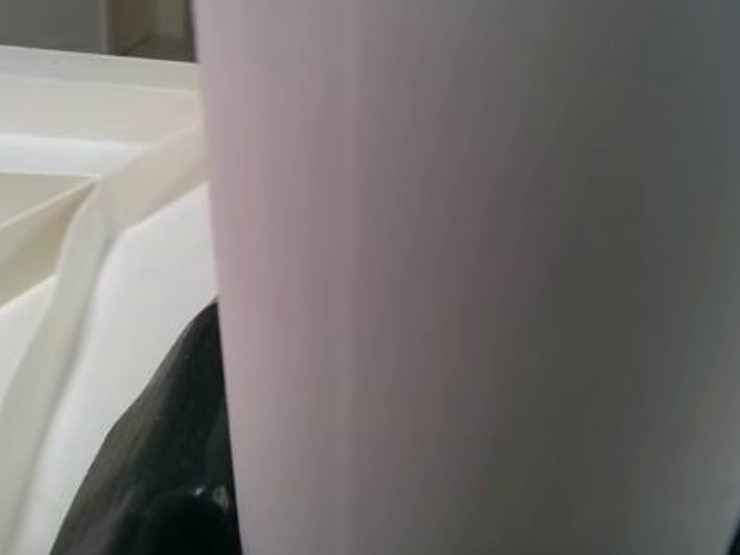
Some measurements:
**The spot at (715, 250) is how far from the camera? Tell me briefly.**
Roughly 5.0 cm from the viewpoint.

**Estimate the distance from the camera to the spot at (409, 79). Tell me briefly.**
Somewhere near 4.4 cm.

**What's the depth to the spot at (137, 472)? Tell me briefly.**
6.1 cm.

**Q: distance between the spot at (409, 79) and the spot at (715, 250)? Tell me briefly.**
Approximately 2.6 cm.

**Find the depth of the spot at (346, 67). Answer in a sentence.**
The spot at (346, 67) sits about 4.5 cm away.

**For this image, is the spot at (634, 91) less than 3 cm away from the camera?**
No

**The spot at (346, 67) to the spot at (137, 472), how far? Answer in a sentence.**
I'd say 3.9 cm.

